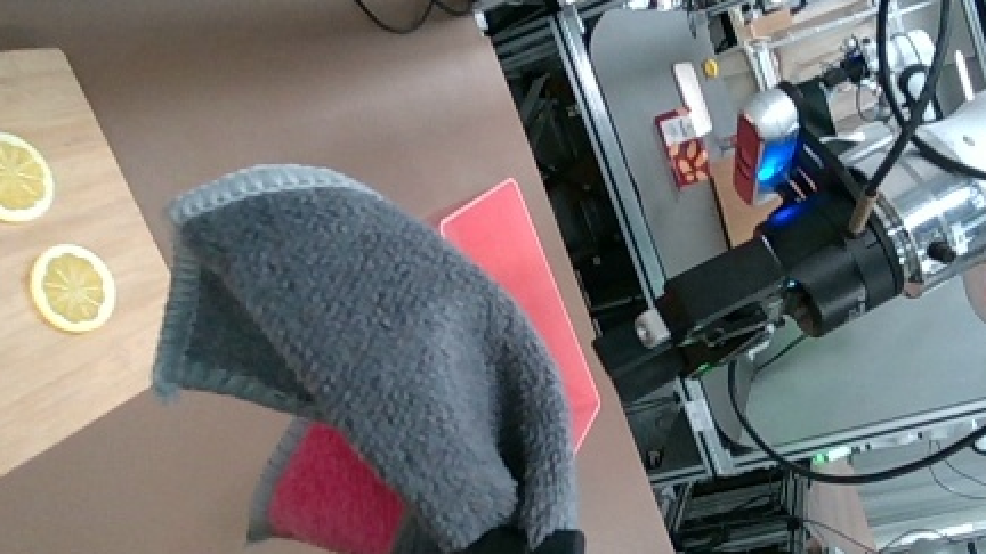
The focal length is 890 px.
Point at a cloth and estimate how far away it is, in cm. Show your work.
Position in the image: (380, 352)
Edges: (184, 194), (534, 544)
Apparent size = √((534 - 184)² + (544 - 194)²) = 495 px
Actual size ≈ 8.7 cm
Depth = focal length · actual size / apparent size = 890 · 8.7 / 495 = 15.6 cm
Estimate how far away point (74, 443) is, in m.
0.567
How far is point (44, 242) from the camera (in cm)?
58.3
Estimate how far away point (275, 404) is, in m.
0.170
